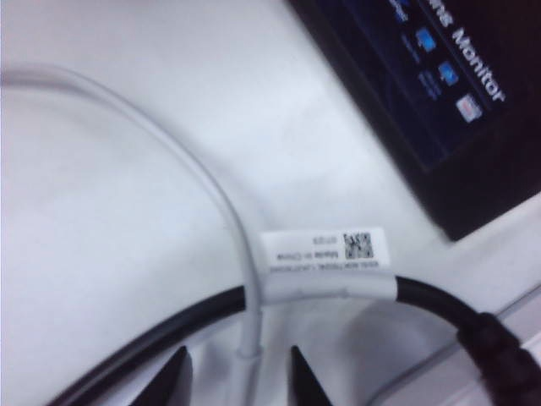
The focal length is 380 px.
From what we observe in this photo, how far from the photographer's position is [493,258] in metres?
0.144

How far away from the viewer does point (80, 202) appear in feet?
0.382

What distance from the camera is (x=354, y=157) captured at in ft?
0.460

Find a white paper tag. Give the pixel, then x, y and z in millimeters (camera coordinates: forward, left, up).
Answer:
(325, 250), at (106, -14, -14)

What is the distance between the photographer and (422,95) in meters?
0.145

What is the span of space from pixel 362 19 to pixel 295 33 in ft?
0.083

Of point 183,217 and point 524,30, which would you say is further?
point 524,30

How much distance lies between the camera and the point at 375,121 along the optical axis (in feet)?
0.461

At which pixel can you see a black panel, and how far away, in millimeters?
(439, 101), 147 millimeters

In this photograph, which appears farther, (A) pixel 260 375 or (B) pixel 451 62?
(B) pixel 451 62

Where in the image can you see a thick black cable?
(431, 299)

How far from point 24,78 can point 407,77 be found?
130mm

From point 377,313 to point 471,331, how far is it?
0.118ft

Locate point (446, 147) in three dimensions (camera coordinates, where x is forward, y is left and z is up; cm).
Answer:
(14.4, -6.4, 2.0)

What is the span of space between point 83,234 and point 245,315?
5.4 centimetres

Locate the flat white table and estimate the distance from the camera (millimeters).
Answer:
[102, 280], 114 millimeters

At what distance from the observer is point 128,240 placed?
117 millimetres

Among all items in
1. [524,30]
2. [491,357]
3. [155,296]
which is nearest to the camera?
[491,357]

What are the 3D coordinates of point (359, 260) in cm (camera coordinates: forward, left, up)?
(10.5, -2.3, -1.6)

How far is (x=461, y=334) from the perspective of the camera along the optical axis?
0.099m

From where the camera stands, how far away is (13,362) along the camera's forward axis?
105 millimetres

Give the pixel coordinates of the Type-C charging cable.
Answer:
(221, 199)
